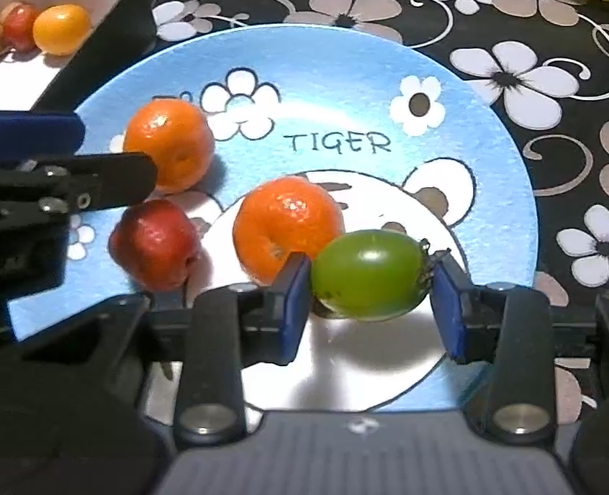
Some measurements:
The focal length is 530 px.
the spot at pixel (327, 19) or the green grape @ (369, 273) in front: the green grape @ (369, 273)
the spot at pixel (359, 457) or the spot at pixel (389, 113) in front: the spot at pixel (359, 457)
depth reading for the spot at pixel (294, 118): 24.8 cm
